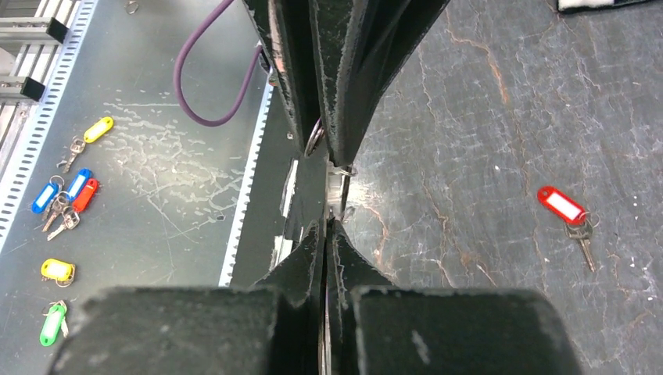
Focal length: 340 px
Seen from the camera, point (604,258) lies at a depth of 327 mm.
Along the camera's viewing axis, point (378,296) is 33 mm out.
From where the picture was taken, point (104,348) is about 30 mm away.
The vector from point (104,348) to point (378,296) has a length of 25 mm.
As for point (617,337) and point (50,359), the farther away is point (50,359).
Point (464,248) has a depth from the camera of 354 mm.
Along the camera's viewing axis, point (626,85) is 364 mm out.
